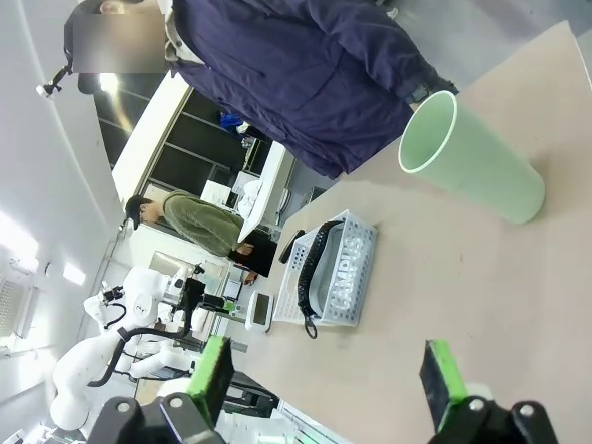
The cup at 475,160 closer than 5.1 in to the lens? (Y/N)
N
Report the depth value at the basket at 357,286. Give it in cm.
I'd estimate 64.0 cm.
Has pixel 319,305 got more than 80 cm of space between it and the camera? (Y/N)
N
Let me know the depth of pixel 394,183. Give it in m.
The camera is 0.685 m from pixel 394,183.
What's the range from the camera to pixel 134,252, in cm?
About 569.7 cm from the camera.
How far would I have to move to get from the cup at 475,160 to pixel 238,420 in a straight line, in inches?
Roughly 39.3 in.
